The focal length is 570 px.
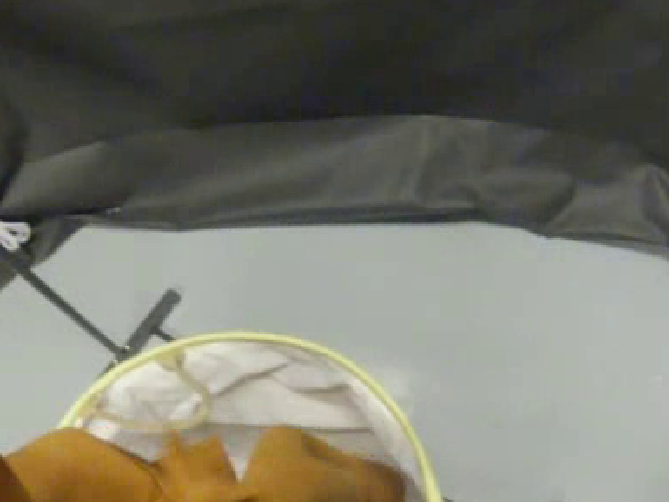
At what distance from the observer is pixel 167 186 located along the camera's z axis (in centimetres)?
106.9

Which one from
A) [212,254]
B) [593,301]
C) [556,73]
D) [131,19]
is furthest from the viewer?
[212,254]

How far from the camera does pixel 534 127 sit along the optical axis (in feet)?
3.366

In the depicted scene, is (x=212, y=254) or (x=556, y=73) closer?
(x=556, y=73)

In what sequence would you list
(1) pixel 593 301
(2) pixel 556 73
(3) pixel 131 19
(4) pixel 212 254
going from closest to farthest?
(3) pixel 131 19, (2) pixel 556 73, (1) pixel 593 301, (4) pixel 212 254

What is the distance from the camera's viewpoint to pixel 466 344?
1.021m

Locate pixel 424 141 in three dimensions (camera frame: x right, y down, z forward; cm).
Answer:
(18.6, -24.5, 108.3)

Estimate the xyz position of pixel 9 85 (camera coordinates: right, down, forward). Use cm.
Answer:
(-53.1, -34.4, 80.5)

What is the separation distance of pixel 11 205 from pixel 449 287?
34.91 inches

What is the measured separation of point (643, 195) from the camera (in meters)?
1.065

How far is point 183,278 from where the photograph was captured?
1192 mm

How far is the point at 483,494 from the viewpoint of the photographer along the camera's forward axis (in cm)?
84.3

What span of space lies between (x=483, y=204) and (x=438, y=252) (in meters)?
0.151

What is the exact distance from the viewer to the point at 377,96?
37.10 inches

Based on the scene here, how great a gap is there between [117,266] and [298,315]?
0.458m

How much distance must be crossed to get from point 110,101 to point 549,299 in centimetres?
91.5

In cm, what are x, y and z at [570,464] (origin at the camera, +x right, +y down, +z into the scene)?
(43.6, 39.2, 85.0)

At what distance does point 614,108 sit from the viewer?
0.952m

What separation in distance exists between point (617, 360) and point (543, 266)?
0.263m

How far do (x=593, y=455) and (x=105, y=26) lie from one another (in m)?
1.120

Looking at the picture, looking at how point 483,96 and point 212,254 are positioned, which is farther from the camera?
point 212,254

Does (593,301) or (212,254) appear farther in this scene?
(212,254)

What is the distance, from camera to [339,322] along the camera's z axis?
1.085 metres
